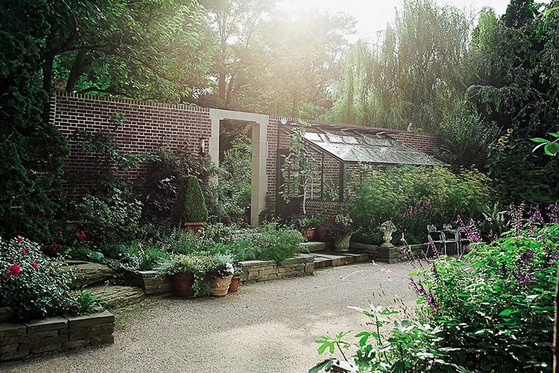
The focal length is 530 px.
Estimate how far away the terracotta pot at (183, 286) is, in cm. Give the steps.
Edge pixels: (183, 271), (183, 298)
Physical size ≈ 36.6 cm
Size in pixels = 298 - 271 = 27 px
Depth = focal length · physical size / size in pixels = 530 · 36.6 / 27 = 718.4 cm
